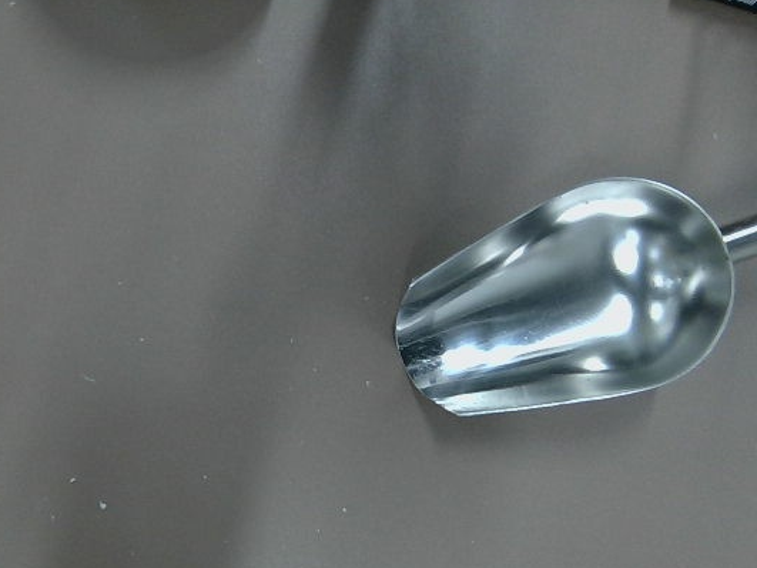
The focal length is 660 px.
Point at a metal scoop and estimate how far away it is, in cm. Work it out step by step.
Location: (565, 300)
Opposite edges: (396, 324), (733, 268)
Span in the image = √((733 − 396)² + (324 − 268)²) = 342 px
Real span ≈ 15.5 cm
Distance from the camera = focal length × real span / span in the image = 660 × 15.5 / 342 = 29.9 cm
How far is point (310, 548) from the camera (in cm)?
32.6
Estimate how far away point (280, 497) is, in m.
0.328
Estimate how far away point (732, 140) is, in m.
0.349
